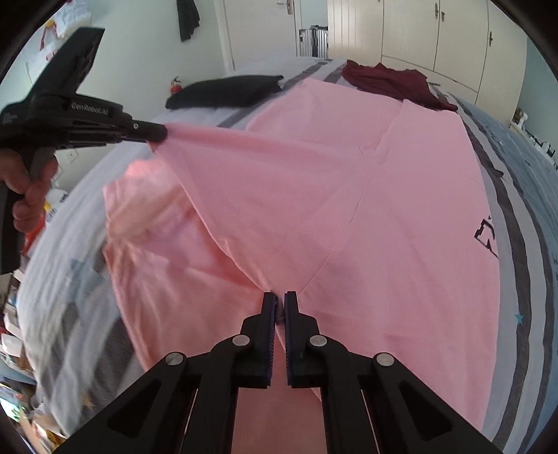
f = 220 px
Camera-to-point x=333, y=86 range? Use centimeters. Digits only.
=> 37.9
how far away is point x=333, y=352 from the camera in this shot
Use centimeters. Digits only.
=> 7.1
If you measured from the camera, how much farther would point x=363, y=66 be than point x=252, y=127? Use centimeters. Digits only.
=> 18.6
Could you work out the distance between point x=412, y=94 and point x=373, y=134? Use centimeters. Digits only.
=> 36.6
What's the depth of point x=412, y=94 in this frame? Use centimeters. Digits only.
=> 39.7
So how far away from us is point x=437, y=140 in this picture? Use centimeters. Digits only.
=> 23.9
